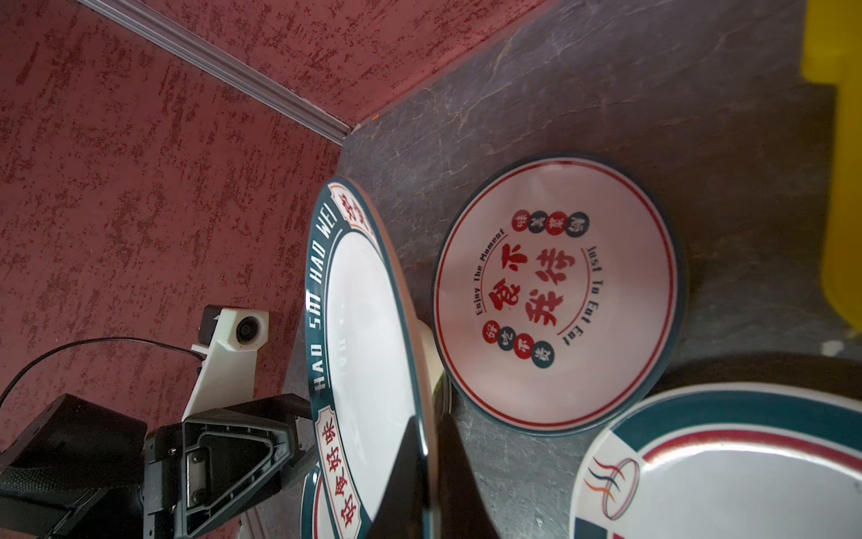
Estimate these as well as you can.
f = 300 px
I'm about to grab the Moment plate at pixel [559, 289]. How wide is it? 19.2 cm.
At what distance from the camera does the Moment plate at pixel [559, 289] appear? 22.8 cm.
